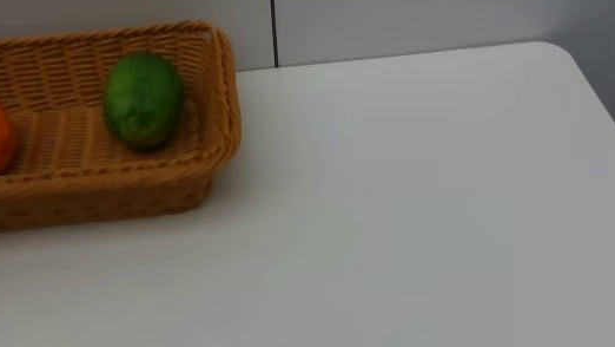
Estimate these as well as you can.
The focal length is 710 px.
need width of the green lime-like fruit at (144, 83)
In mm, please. Around 55mm, I'd say.
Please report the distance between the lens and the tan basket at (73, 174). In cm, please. About 44.8cm.
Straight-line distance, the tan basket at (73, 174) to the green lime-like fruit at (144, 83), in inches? It's about 3.4in.
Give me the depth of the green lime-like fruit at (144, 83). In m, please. Its depth is about 0.490m.
